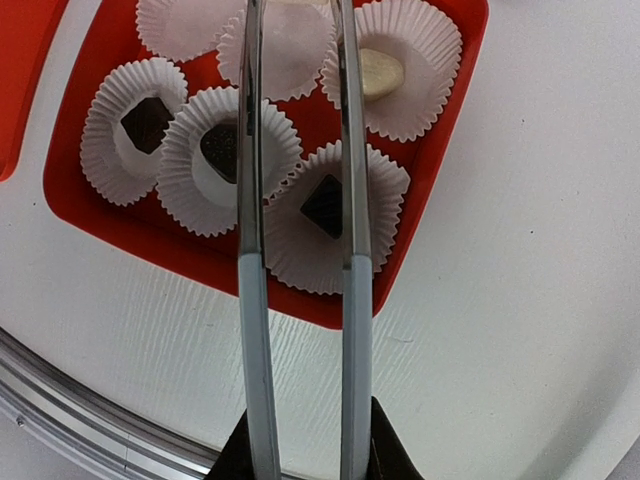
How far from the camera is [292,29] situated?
17.0cm

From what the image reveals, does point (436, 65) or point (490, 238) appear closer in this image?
point (436, 65)

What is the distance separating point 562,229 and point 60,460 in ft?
1.599

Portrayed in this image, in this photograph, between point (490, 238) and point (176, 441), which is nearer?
point (490, 238)

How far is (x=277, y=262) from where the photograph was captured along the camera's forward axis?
0.600ft

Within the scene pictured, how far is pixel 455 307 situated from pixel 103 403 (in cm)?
28.0

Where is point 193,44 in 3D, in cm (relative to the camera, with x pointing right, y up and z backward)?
(-6.7, 11.0, -16.3)

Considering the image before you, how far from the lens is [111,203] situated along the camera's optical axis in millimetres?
182

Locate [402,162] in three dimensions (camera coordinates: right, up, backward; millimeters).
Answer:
(50, 43, -183)

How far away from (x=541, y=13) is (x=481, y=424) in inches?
12.35

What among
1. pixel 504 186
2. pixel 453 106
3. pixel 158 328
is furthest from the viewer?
pixel 158 328

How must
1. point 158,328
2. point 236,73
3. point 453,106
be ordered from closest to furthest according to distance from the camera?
point 453,106 < point 236,73 < point 158,328

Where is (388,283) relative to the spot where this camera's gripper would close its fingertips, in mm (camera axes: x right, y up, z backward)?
(34, 33, -52)

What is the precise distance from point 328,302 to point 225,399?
119mm

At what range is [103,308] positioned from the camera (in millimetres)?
212

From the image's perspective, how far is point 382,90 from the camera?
169mm

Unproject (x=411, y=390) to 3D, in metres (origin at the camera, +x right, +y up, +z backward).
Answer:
(0.069, -0.105, -0.219)

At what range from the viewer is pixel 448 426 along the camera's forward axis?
0.225 m

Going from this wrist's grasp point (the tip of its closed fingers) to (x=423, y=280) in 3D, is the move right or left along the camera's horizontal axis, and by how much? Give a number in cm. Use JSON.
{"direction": "right", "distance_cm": 6.9}

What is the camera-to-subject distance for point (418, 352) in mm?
213

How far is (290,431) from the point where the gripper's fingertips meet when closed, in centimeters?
16.0

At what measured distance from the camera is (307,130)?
0.593 ft

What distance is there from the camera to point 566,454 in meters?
0.236

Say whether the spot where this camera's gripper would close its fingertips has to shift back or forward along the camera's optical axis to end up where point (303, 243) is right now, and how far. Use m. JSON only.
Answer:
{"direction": "forward", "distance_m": 0.097}

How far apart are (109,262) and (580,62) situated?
364 mm

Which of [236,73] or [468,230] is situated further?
[468,230]

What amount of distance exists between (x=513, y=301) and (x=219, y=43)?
0.241 metres
